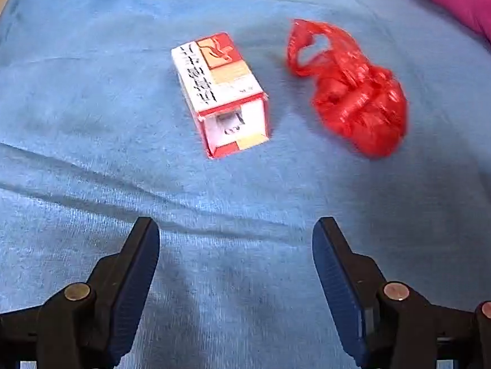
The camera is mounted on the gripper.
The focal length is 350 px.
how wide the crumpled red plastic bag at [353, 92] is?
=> roughly 55 mm
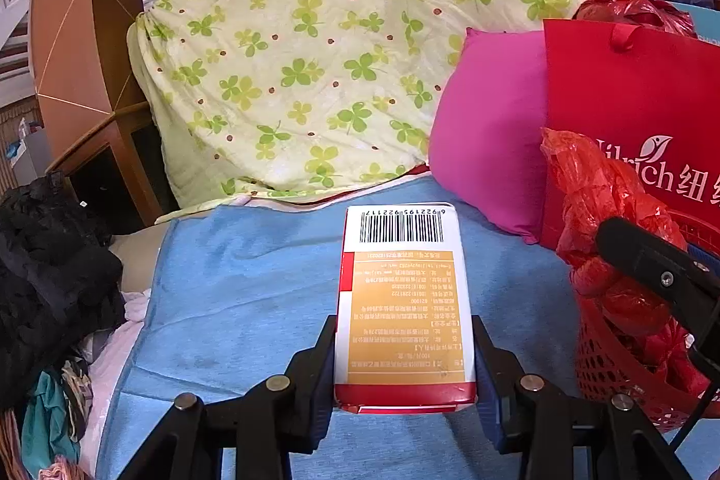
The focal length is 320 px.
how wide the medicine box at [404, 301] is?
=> roughly 45 mm
